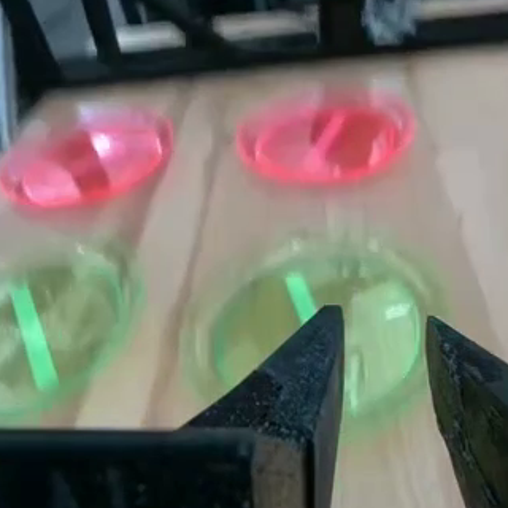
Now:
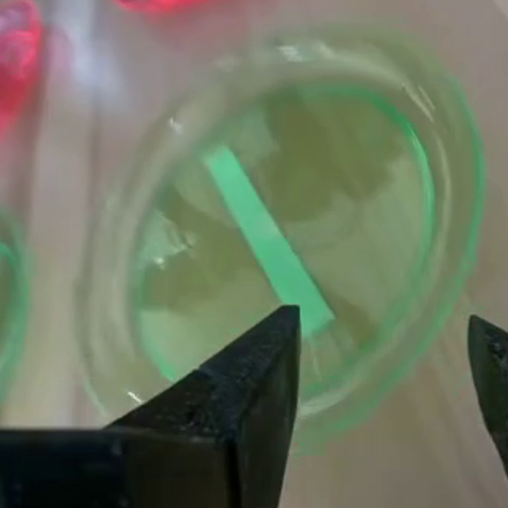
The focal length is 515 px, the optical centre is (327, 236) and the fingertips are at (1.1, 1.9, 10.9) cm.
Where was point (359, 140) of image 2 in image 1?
[385, 299]
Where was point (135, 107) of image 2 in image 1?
[235, 226]
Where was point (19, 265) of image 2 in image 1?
[121, 286]
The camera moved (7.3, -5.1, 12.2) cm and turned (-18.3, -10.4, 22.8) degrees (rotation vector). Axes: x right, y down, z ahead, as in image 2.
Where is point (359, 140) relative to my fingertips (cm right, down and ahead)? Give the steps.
Same point in image 1: (385, 299)
Lens distortion: small
With the camera's turn undone = (385, 299) rotated by (18.3, 10.4, -22.8) degrees = (471, 87)
Disparity in x = 471 − 359 = 112 px
Pixels from centre = 471 − 327 = 144 px
Depth = (focal length × move right − pixels from centre × move ahead) / disparity = (515 × 7.3 − 144 × 12.2) / 112 = (3759.5 − 1756.8) / 112 = 2002.7 / 112 = 17.9 cm
Right of the camera = (x − centre x) × depth / focal length = (359 − 327) × 17.9 / 515 = 1.1 cm
Down from the camera = (y − centre y) × depth / focal length = (140 − 236) × 17.9 / 515 = -3.3 cm
Offset = (right, down, depth) − fingertips = (1.1, -3.3, 17.9) − (1.1, 1.9, 10.9) = (0.0, -5.2, 7.0) cm
If I closed now, would that point be between the fingertips? no
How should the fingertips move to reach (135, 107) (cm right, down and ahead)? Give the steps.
Same point in image 1: (235, 226)
Lens distortion: small
With the camera's turn undone = (235, 226) rotated by (18.3, 10.4, -22.8) degrees = (296, 80)
Disparity in x = 296 − 135 = 161 px
Pixels from centre = 296 − 327 = -31 px
Depth = (focal length × move right − pixels from centre × move ahead) / disparity = (515 × 7.3 − (-31) × 12.2) / 161 = (3759.5 − (-378.2)) / 161 = 4137.7 / 161 = 25.7 cm
Right of the camera = (x − centre x) × depth / focal length = (135 − 327) × 25.7 / 515 = -9.6 cm
Down from the camera = (y − centre y) × depth / focal length = (107 − 236) × 25.7 / 515 = -6.4 cm
Offset = (right, down, depth) − fingertips = (-9.6, -6.4, 25.7) − (1.1, 1.9, 10.9) = (-10.7, -8.3, 14.8) cm
If I closed now, would that point be between the fingertips? no
